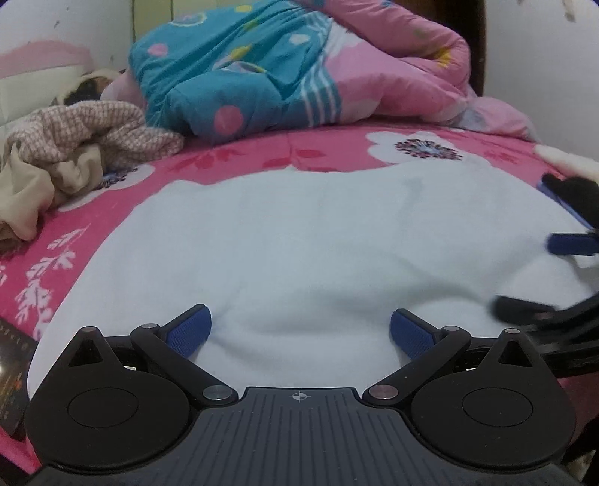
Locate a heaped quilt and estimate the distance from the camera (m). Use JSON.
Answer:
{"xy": [299, 75], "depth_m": 0.549}

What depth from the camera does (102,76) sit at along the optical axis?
737 millimetres

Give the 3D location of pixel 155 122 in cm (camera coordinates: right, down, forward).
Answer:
(-33.3, -28.5, 53.9)

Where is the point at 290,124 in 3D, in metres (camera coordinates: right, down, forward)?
(-0.020, -0.253, 0.542)

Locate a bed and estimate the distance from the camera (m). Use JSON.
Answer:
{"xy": [93, 224], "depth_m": 0.259}

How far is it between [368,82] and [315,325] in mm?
548

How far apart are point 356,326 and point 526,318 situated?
10.6 cm

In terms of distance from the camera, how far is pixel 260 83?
1.579 feet

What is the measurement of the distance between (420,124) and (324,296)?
66.4cm

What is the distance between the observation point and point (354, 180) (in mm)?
298

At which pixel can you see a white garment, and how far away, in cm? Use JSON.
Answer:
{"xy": [299, 247], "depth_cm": 19.5}

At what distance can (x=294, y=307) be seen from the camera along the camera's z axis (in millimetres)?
144

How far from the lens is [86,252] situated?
21.0 centimetres

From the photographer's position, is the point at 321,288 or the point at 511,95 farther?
the point at 511,95

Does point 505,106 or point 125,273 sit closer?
point 125,273

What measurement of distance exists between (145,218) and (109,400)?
0.202 m

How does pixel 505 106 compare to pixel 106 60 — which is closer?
pixel 505 106

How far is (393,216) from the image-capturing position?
230 mm

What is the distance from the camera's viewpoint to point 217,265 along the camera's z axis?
0.575 ft

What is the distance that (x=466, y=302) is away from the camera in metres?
0.148
